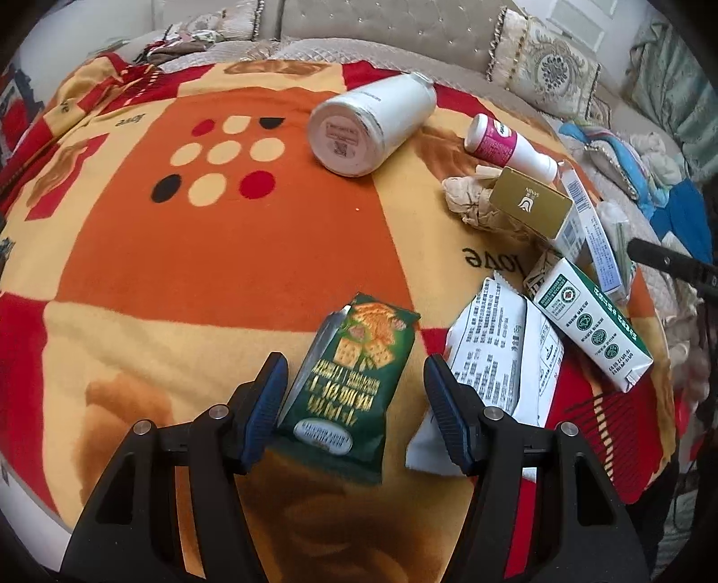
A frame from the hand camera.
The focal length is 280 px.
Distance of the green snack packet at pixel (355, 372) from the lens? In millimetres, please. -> 111 millimetres.
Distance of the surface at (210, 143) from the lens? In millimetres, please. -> 208 millimetres.
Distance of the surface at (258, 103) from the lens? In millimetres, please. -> 253 millimetres.
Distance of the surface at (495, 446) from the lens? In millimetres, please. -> 61 millimetres.
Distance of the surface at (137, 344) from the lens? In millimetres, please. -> 115 millimetres.
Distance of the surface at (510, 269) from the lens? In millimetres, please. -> 186 millimetres.
